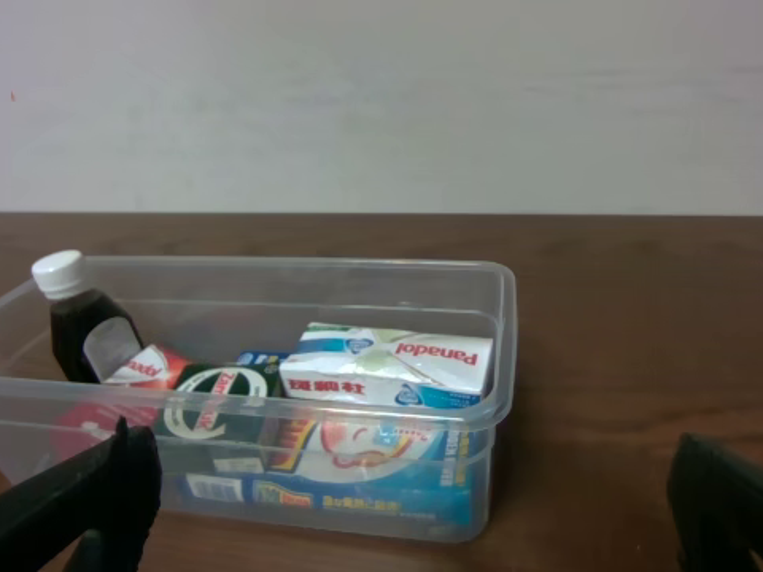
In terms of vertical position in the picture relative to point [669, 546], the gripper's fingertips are further up.
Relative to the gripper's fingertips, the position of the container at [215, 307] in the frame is higher.
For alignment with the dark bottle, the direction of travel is left.
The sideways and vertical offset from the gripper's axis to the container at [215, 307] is 0.140 m to the left and 0.093 m down.
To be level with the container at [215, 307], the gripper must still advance 0.248 m.
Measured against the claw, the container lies left.
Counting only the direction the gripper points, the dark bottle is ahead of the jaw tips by 0.218 m.
